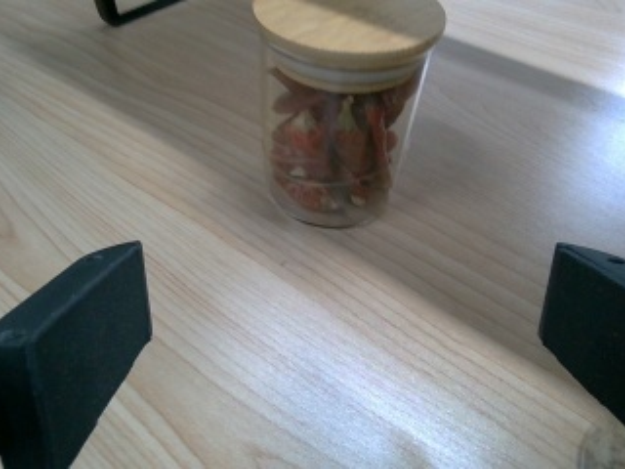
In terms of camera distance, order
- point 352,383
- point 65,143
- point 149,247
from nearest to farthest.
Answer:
1. point 352,383
2. point 149,247
3. point 65,143

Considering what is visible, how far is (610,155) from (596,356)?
21.0 cm

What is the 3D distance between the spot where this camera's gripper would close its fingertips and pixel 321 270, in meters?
0.071

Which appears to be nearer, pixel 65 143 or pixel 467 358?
pixel 467 358

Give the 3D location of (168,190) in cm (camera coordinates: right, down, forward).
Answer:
(-7.1, -2.2, 20.9)

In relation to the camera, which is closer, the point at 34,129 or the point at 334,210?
the point at 334,210

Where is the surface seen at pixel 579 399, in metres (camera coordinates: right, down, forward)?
(0.095, 0.059, 0.151)

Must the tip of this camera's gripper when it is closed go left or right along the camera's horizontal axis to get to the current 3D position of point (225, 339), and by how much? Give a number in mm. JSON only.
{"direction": "left", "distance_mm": 40}

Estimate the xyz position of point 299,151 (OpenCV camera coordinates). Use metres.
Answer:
(-0.005, -0.033, 0.171)

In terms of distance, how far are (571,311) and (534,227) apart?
0.129m

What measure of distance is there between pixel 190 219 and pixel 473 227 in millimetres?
133

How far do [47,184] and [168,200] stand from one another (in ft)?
0.206

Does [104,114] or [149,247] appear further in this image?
[104,114]

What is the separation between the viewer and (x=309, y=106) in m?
0.154

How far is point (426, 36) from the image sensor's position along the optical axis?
141 mm

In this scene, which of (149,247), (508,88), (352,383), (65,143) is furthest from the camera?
(508,88)

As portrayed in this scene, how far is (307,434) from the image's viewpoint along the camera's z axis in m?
0.139

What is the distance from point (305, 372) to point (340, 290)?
38mm

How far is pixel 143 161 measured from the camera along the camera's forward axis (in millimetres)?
223

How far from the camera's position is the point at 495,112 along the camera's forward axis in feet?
0.880

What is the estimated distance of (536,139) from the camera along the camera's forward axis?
0.251 m

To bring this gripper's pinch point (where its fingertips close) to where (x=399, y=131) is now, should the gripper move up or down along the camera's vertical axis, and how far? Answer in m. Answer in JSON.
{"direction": "up", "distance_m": 0.048}

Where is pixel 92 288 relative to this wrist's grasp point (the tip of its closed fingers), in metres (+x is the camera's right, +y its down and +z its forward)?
(-0.044, 0.002, -0.043)

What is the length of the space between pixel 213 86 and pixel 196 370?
0.190 metres

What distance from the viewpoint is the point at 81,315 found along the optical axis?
0.066 metres

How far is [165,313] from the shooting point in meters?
0.166

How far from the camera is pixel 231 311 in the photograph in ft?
0.550
